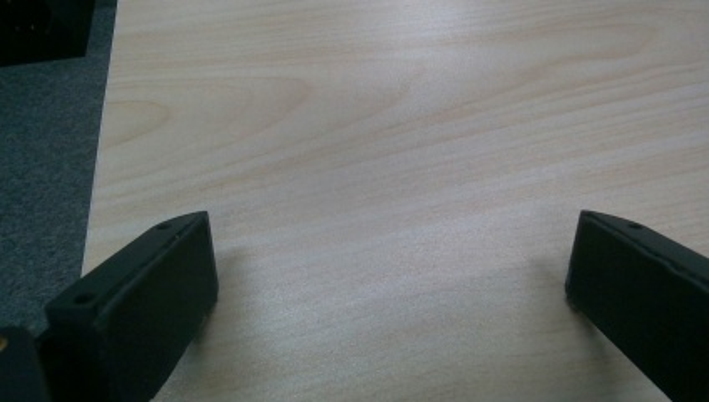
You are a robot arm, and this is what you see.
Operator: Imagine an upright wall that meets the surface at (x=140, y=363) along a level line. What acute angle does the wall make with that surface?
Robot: 6°
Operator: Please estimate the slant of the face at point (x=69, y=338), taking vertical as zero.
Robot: 49°
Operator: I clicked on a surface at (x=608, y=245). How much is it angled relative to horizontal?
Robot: 84°
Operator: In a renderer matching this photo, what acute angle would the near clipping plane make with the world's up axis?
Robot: 64°
